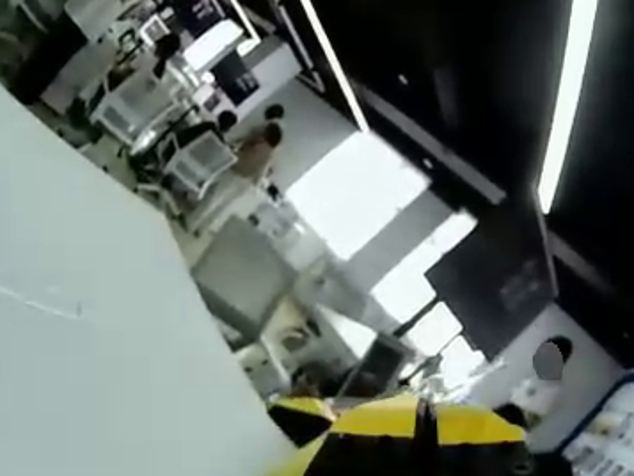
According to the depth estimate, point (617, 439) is 6.8 feet from the camera.
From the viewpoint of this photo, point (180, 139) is 10.4 feet away.
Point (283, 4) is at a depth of 16.2 feet.
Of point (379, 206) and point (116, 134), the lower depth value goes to point (116, 134).
